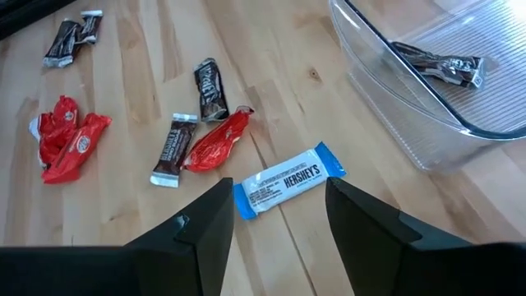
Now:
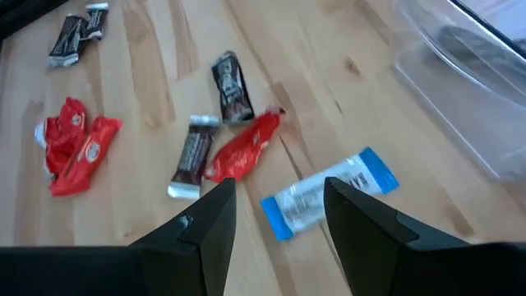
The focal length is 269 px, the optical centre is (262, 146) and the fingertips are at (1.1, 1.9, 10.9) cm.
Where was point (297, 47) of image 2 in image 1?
[270, 57]
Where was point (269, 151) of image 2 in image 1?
[239, 145]
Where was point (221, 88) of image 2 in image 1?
[201, 90]
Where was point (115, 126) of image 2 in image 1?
[105, 122]
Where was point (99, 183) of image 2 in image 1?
[88, 173]
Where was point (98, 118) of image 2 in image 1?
[89, 115]
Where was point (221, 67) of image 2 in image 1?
[202, 71]
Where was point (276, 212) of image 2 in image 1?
[242, 196]
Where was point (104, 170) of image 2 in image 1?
[93, 161]
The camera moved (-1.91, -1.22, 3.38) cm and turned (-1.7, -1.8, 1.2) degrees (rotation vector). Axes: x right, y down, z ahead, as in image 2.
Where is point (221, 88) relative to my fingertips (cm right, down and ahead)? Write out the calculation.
Same point in image 1: (201, 90)
Lens distortion: small
With the camera's turn undone = (201, 90) rotated by (1.7, 1.8, -1.2) degrees = (208, 83)
Parallax in x = 208 − 221 = -13 px
Pixels from centre = 208 − 262 = -54 px
Depth = (focal length × move right − pixels from centre × move ahead) ÷ parallax = (269 × (-1.91) − (-54) × 3.38) ÷ (-13) = (-513.79 − (-182.52)) ÷ (-13) = -331.27 ÷ (-13) = 25.5 cm
Right of the camera = (x − centre x) × depth ÷ focal length = (221 − 262) × 25.5 ÷ 269 = -3.9 cm
Down from the camera = (y − centre y) × depth ÷ focal length = (88 − 146) × 25.5 ÷ 269 = -5.5 cm
Offset = (right, down, depth) − fingertips = (-3.9, -5.5, 25.5) − (1.1, 1.9, 10.9) = (-5.0, -7.4, 14.6) cm
If I closed now, would that point be between the fingertips? no
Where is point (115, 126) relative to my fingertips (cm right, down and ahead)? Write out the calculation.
Same point in image 1: (105, 122)
Lens distortion: small
With the camera's turn undone = (105, 122) rotated by (1.7, 1.8, -1.2) degrees = (115, 118)
Parallax in y = 118 − 126 = -8 px, too small to triangulate
Depth ≈ 28.6 cm
Right of the camera ≈ -15.8 cm
Down from the camera ≈ -2.2 cm
Offset = (right, down, depth) − fingertips = (-15.8, -2.2, 28.6) − (1.1, 1.9, 10.9) = (-16.9, -4.1, 17.7) cm
If I closed now, would that point be between the fingertips? no
